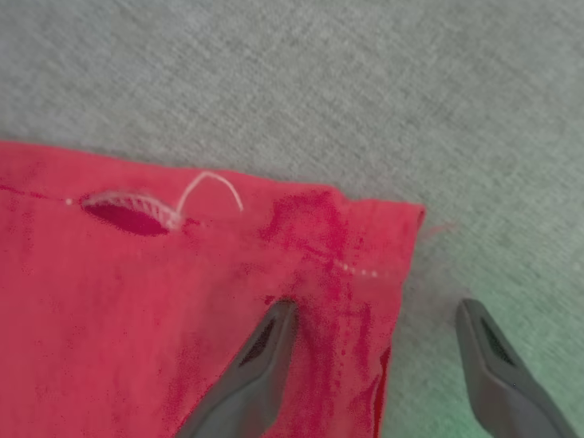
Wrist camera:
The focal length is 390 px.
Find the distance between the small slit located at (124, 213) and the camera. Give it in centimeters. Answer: ~10.6cm
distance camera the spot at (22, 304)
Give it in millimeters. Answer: ~105mm
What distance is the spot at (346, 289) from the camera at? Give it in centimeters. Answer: ~9.8cm
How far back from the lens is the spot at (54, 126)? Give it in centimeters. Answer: ~11.5cm
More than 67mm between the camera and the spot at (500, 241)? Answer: yes
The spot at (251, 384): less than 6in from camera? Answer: yes
